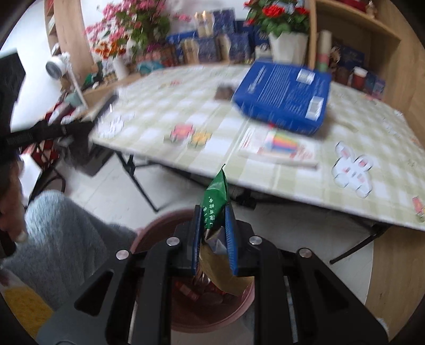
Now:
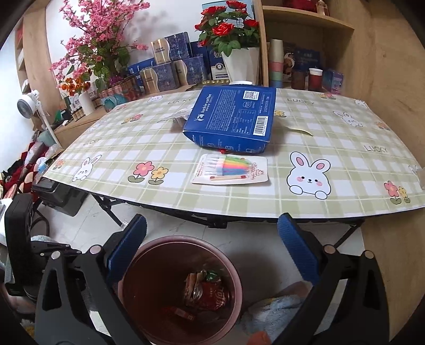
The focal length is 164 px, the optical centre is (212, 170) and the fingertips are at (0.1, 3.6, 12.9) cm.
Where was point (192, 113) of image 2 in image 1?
[242, 83]
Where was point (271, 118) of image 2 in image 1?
[325, 103]
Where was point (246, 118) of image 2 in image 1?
[299, 98]
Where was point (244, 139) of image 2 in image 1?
[297, 118]
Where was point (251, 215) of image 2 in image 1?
[296, 198]
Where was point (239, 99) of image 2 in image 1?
[293, 78]
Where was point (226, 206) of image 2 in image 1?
[274, 182]
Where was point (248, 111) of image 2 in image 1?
[302, 92]
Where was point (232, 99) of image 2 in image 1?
[285, 77]
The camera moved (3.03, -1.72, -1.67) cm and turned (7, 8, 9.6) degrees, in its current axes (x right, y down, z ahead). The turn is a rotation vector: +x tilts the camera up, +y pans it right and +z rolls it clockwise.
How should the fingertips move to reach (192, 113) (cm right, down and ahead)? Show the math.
In image 1: (242, 83)
Lens distortion: too large to triangulate
Depth by eye ≈ 29.1 cm
Right of the camera ≈ -3.8 cm
Down from the camera ≈ -10.6 cm
From the fingertips = (right, down, depth) - fingertips = (-3.8, -10.6, 29.1) - (0.1, 3.6, 12.9) = (-3.9, -14.2, 16.2) cm
Between the fingers? no
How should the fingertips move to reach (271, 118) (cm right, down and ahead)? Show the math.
In image 1: (325, 103)
Lens distortion: too large to triangulate
Depth by eye ≈ 23.5 cm
Right of the camera ≈ 9.1 cm
Down from the camera ≈ -8.1 cm
From the fingertips = (right, down, depth) - fingertips = (9.1, -8.1, 23.5) - (0.1, 3.6, 12.9) = (9.0, -11.7, 10.6) cm
Between the fingers? no
